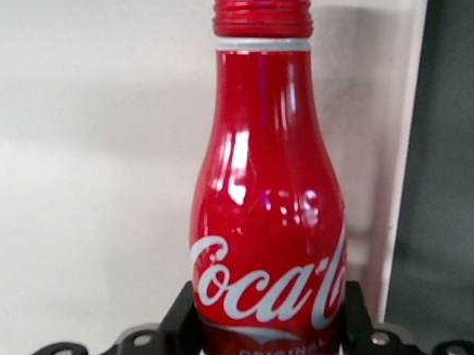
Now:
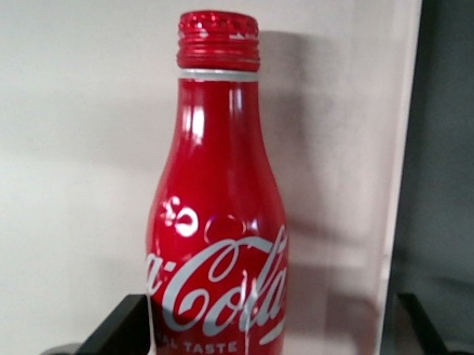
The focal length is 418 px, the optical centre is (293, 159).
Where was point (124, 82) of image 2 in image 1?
[122, 52]
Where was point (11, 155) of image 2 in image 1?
[5, 128]
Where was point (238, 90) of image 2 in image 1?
moved
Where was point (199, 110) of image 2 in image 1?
moved
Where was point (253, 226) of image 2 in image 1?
moved
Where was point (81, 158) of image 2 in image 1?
[78, 130]
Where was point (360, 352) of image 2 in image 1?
hidden
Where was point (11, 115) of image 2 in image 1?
[5, 87]
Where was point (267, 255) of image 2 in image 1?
moved
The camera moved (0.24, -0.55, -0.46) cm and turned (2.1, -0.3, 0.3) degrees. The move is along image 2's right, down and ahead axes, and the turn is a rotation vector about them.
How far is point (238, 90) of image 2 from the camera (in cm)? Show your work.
In image 1: it moved, so can't triangulate
Estimated depth ≈ 13.7 cm
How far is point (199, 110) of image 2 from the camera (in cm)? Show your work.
In image 1: it moved, so can't triangulate
Estimated depth ≈ 13.5 cm
